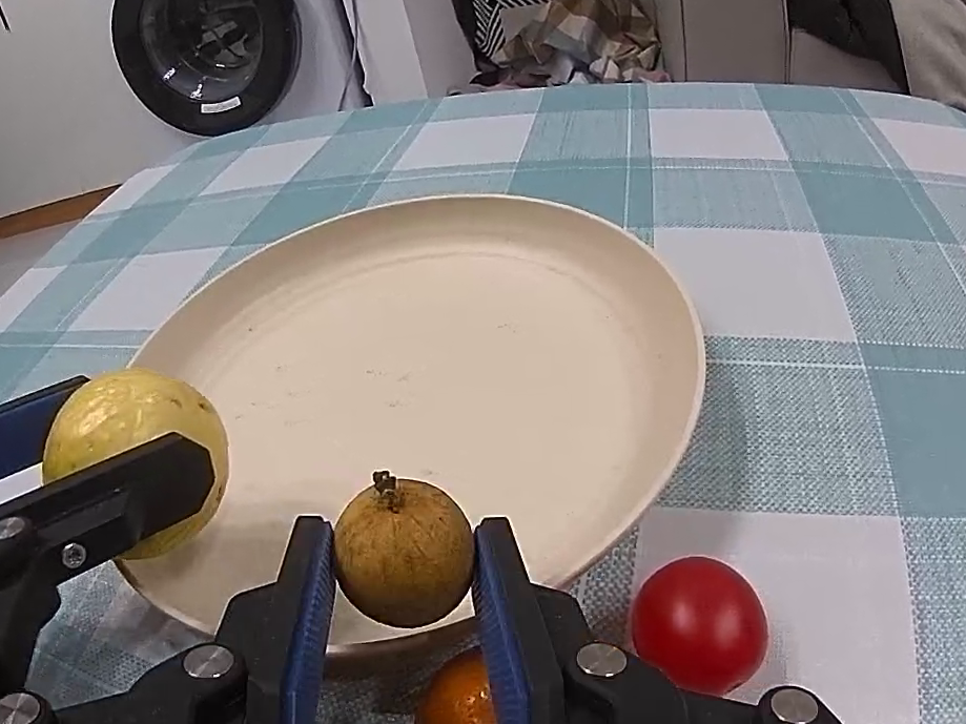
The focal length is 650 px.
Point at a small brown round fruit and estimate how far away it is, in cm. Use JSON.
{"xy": [404, 565], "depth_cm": 10.7}
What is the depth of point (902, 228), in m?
0.22
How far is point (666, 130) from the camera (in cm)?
33.1
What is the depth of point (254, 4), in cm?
115.5
